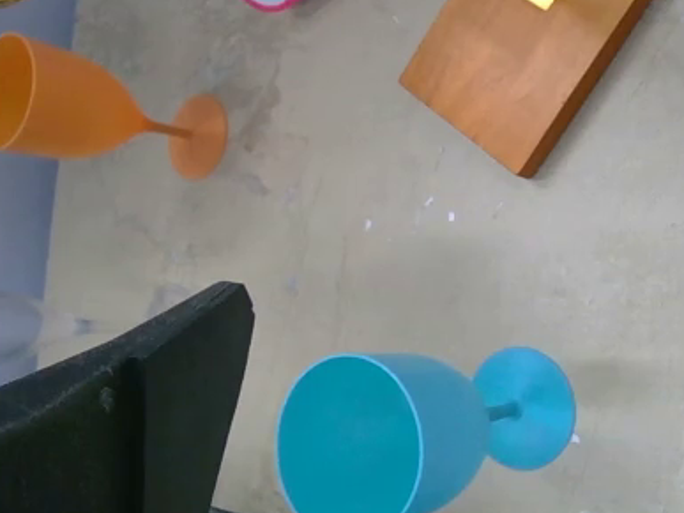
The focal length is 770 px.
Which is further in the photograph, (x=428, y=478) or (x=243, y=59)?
(x=243, y=59)

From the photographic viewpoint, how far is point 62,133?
0.571 metres

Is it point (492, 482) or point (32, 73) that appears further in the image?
point (32, 73)

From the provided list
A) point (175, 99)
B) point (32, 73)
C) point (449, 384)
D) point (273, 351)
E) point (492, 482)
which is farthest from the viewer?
point (175, 99)

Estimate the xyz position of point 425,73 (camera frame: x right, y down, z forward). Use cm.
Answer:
(5.6, -12.3, 51.1)

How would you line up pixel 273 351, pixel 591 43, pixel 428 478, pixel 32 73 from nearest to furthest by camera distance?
pixel 428 478, pixel 591 43, pixel 32 73, pixel 273 351

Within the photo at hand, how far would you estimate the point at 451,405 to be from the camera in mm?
348

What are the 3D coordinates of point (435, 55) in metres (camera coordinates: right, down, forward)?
(0.063, -0.134, 0.507)

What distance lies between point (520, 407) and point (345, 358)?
16.2 cm

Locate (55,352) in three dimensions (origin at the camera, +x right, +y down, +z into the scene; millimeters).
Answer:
(-271, 92, 807)

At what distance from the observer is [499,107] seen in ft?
1.549

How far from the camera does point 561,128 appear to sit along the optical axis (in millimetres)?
455

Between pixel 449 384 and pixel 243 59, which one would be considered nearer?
pixel 449 384

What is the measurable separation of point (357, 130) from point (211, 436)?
456 mm

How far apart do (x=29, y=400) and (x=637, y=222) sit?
1.288ft

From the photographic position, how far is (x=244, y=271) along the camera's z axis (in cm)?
64.3

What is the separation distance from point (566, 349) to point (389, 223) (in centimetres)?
16.0

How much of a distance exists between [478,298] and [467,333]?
0.96 inches

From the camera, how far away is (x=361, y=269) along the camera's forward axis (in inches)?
22.10

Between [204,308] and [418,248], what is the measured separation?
0.405m

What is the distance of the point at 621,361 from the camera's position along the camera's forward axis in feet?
1.408

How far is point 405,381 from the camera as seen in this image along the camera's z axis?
1.086 feet

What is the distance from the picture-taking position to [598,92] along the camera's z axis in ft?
1.473
